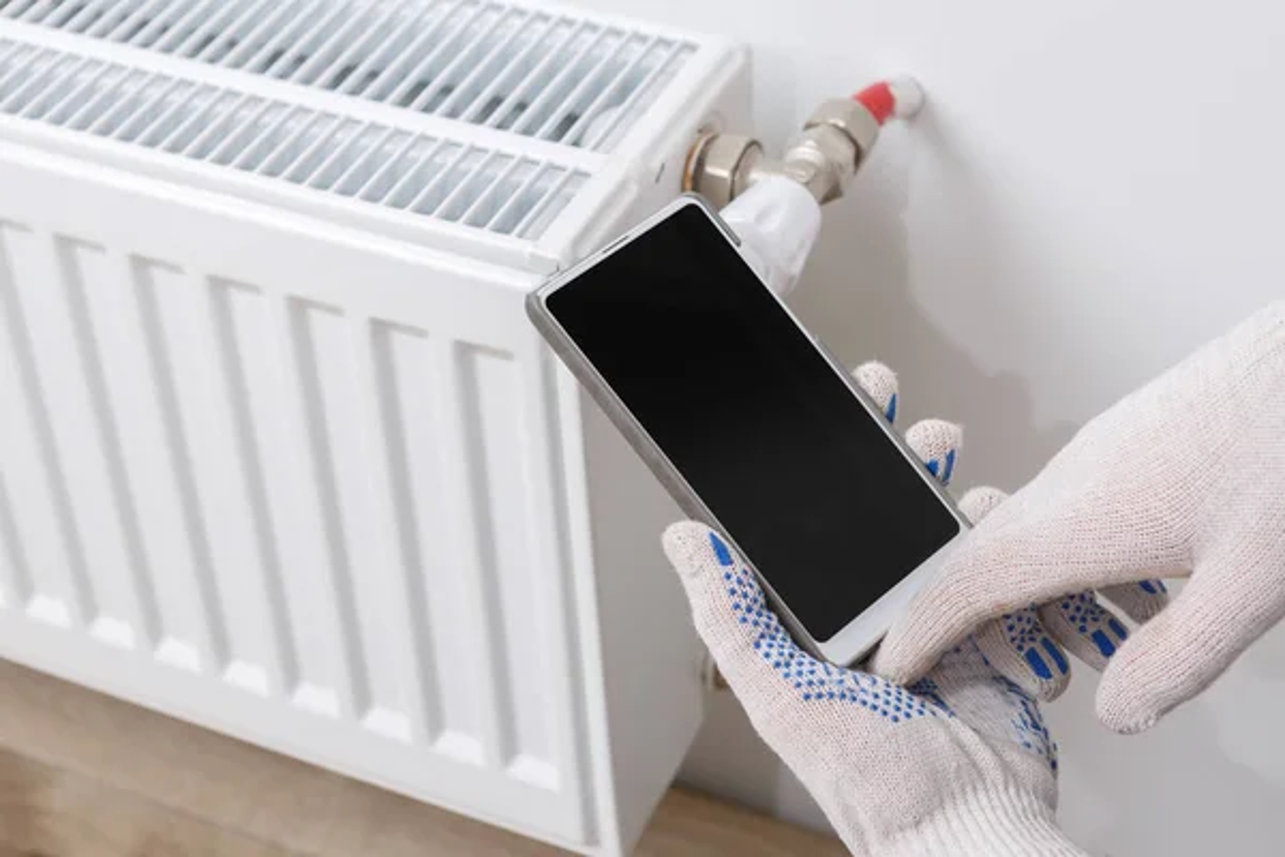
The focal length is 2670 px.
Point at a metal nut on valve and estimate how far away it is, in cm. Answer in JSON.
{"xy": [722, 166], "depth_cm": 93.4}
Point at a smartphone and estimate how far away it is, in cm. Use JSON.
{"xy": [750, 425], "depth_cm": 86.8}
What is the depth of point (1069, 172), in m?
0.960
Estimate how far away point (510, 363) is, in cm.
90.9
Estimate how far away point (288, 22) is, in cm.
98.7
